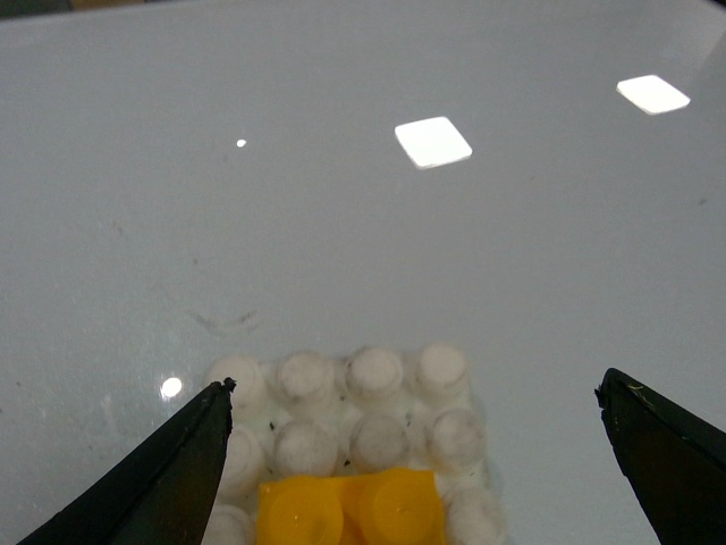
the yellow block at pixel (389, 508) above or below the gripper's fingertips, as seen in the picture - Below
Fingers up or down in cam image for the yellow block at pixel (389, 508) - Down
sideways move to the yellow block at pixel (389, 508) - Left by 0.1 centimetres
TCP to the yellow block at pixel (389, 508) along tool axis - 0.6 centimetres
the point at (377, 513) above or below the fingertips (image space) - Below
